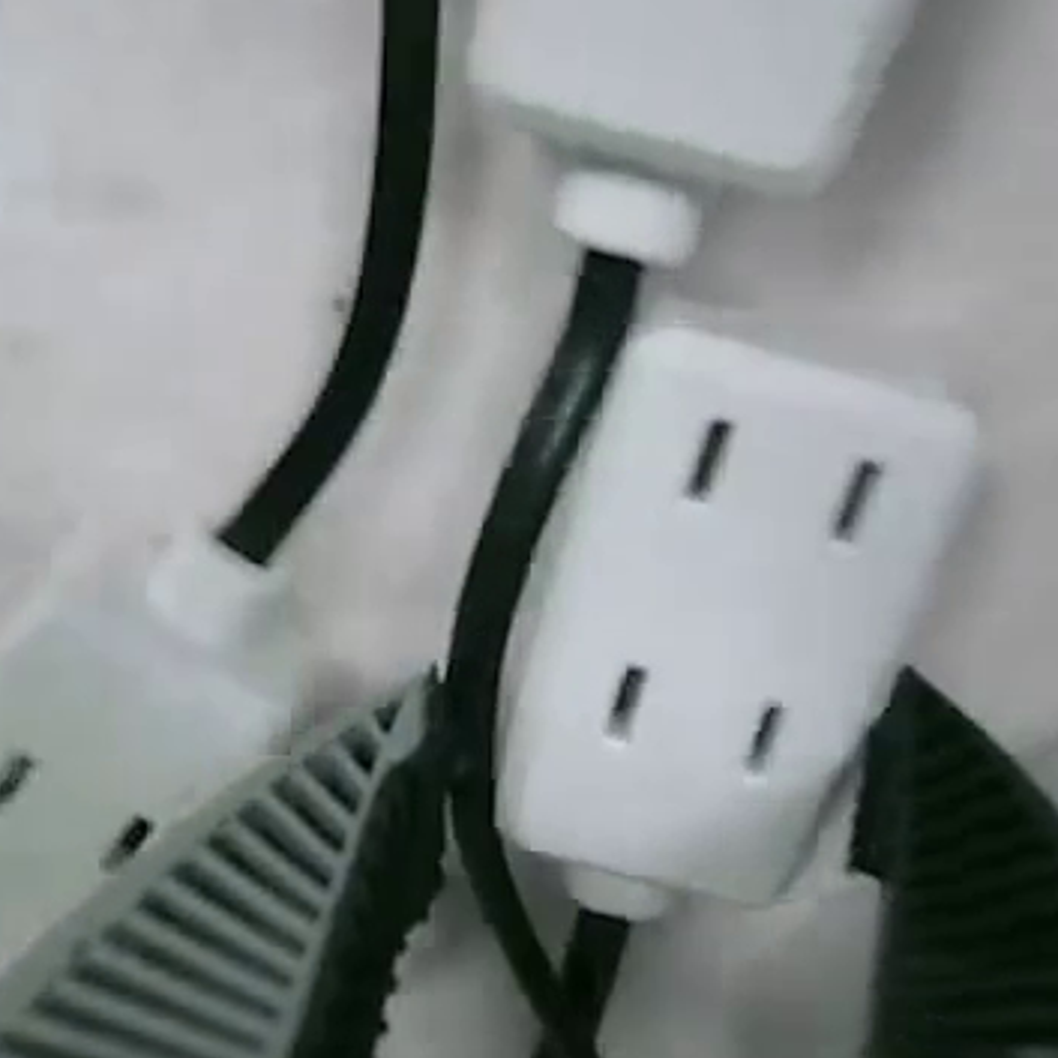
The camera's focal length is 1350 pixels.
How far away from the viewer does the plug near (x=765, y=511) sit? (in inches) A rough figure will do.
roughly 4 inches
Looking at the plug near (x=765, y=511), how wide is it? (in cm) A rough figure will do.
roughly 3 centimetres
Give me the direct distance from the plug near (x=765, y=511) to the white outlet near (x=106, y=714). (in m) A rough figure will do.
roughly 0.06 metres
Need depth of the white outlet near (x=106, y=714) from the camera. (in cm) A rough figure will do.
roughly 12 centimetres
